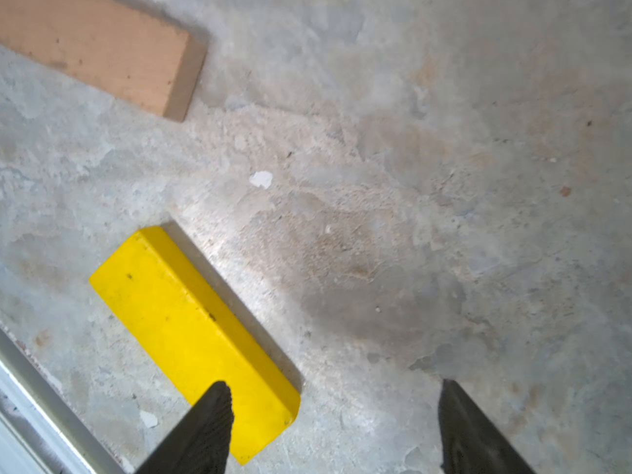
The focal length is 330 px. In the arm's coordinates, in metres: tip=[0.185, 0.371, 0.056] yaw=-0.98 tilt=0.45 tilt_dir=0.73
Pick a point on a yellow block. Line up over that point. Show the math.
Yellow block: at (149, 284)
Spot straight below the gripper: (337, 336)
Error right in the picture ≈ -0.071 m
Error up in the picture ≈ 0.022 m
Picture right, in the arm's axes = (cos(yaw), sin(yaw)) = (cos(-0.98), sin(-0.98)) = (0.557, -0.830)
Picture up, in the arm's axes = (-sin(yaw), cos(yaw)) = (0.830, 0.557)
Move = error right × picture right + error up × picture up = -0.071 × (0.557, -0.830) + 0.022 × (0.830, 0.557) = (-0.021, 0.071) m
New position = tip + move = (0.185, 0.371) + (-0.021, 0.071) = (0.164, 0.442) m
Distance to move = √((-0.021)² + 0.071²) = 0.074 m
Already lined up (within 0.02 m)? 0.074 ≥ 0.02, so no
